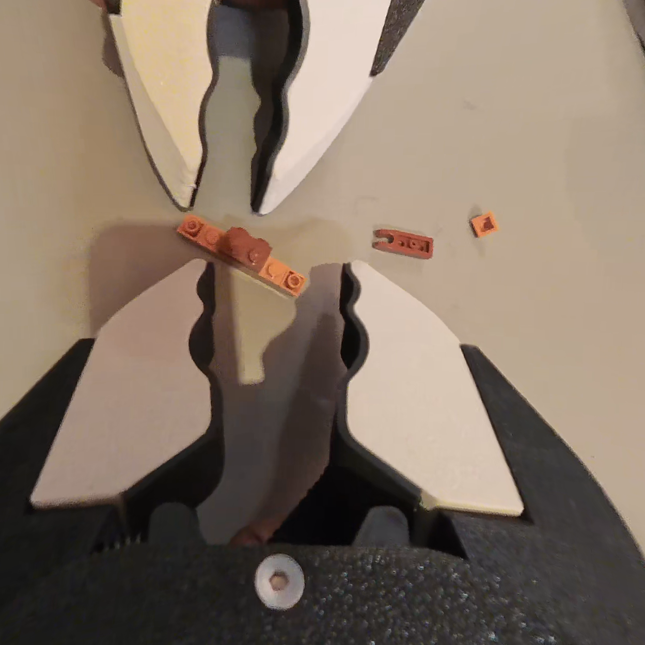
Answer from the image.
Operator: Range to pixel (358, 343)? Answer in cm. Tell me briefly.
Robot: From where the picture was taken, pixel (358, 343) is about 10.0 centimetres away.
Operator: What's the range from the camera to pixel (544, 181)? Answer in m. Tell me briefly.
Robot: The distance from the camera to pixel (544, 181) is 0.190 metres.
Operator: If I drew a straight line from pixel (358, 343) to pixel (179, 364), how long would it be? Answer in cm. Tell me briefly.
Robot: A straight line from pixel (358, 343) to pixel (179, 364) would be 4.1 centimetres long.
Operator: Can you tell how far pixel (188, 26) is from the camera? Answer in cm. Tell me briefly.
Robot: Pixel (188, 26) lies at roughly 9.6 centimetres from the camera.
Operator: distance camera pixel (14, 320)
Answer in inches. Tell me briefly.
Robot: Pixel (14, 320) is at a depth of 4.9 inches.
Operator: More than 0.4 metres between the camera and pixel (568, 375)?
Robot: no
